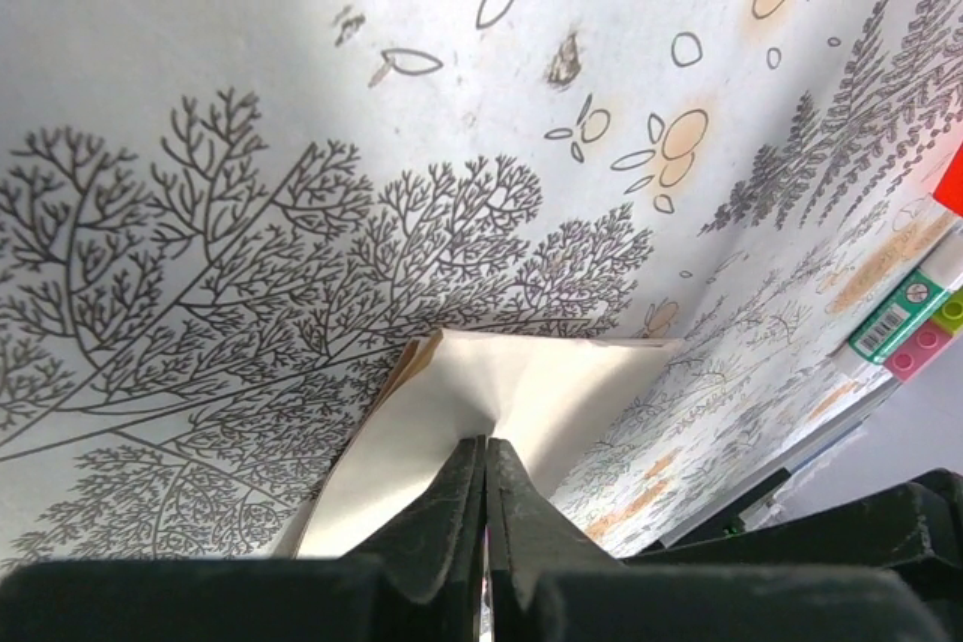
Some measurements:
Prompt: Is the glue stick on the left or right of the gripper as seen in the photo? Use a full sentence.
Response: Relative to the end effector, the glue stick falls on the right.

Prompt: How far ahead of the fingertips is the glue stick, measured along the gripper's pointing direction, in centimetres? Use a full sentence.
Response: For the fingertips to be even with the glue stick, the arm must advance 14.5 cm.

